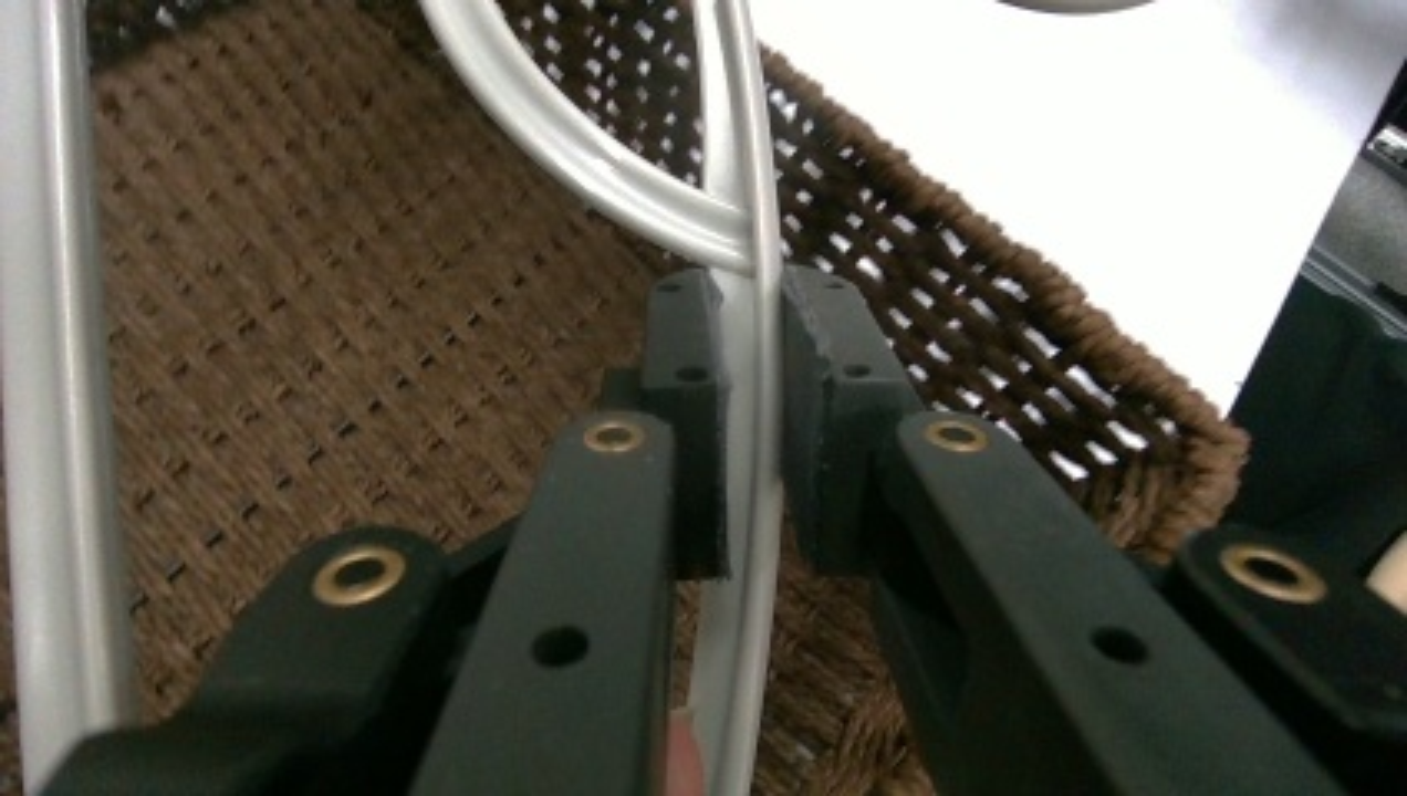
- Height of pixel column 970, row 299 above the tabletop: 4.1 inches.
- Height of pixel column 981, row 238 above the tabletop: 4.8 inches.
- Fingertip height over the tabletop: 5.9 inches.
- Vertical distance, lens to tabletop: 9.7 inches.
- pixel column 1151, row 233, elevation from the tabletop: 0.0 inches.
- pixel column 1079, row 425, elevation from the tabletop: 3.8 inches.
